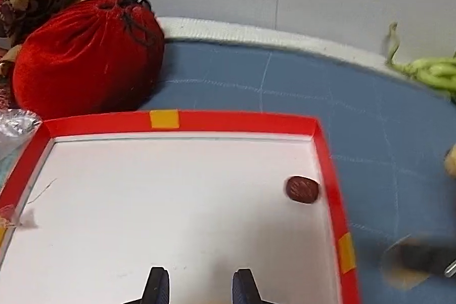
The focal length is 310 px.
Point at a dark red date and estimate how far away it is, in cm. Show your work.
Position in the image: (302, 189)
Opposite edges: (284, 185), (319, 194)
Size in pixels = sqrt((319 - 284)^2 + (194 - 185)^2) = 36 px
Real size ≈ 2.8 cm
Distance from the camera = focal length * real size / size in pixels = 310 * 2.8 / 36 = 24.1 cm
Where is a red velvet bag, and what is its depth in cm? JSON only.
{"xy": [89, 57], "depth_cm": 24.9}
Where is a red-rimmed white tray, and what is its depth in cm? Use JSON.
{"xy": [180, 119], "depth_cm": 26.1}
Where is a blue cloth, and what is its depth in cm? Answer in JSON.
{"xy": [291, 87], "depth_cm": 30.3}
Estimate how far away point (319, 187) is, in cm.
22.8
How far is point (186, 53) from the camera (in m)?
0.344
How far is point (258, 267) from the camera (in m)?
0.199
